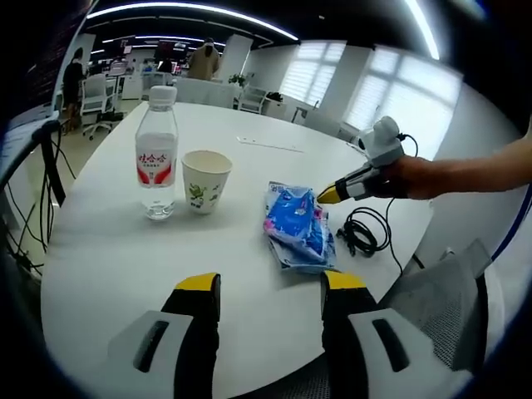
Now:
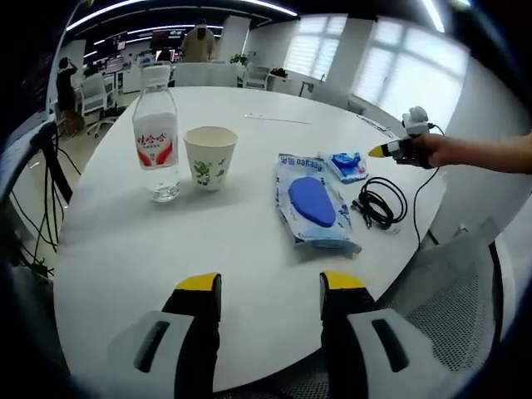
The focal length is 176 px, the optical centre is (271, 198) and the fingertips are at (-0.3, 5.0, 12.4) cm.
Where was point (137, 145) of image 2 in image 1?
[137, 162]
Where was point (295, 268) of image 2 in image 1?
[282, 290]
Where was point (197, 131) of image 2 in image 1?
[195, 155]
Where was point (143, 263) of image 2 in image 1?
[133, 276]
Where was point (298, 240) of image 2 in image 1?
[284, 266]
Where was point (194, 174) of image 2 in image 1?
[189, 196]
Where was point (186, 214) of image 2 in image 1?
[178, 233]
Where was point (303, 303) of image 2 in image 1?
[292, 322]
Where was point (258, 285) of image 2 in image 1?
[248, 305]
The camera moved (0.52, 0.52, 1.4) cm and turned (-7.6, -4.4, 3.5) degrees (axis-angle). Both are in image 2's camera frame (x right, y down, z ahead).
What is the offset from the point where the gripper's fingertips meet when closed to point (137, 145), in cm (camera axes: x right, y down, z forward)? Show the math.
Match in image 1: (137, 162)
Lens distortion: too large to triangulate
Estimated depth: about 14.6 cm
Right of the camera: about -14.8 cm
Down from the camera: about -5.9 cm
Offset = (right, down, depth) - fingertips = (-14.8, -5.9, 14.6) - (-0.3, 5.0, 12.4) = (-14.5, -10.9, 2.2) cm
Between the fingers? no
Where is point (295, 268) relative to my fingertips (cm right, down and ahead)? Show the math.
Match in image 1: (282, 290)
Lens distortion: small
Corrected for the turn = (282, 290) rotated by (7.6, 4.4, -3.5) degrees = (299, 262)
Parallax in y = 262 - 268 = -6 px, too small to triangulate
Estimated depth: about 19.8 cm
Right of the camera: about 2.9 cm
Down from the camera: about 8.3 cm
Offset = (right, down, depth) - fingertips = (2.9, 8.3, 19.8) - (-0.3, 5.0, 12.4) = (3.2, 3.3, 7.4) cm
Between the fingers? no
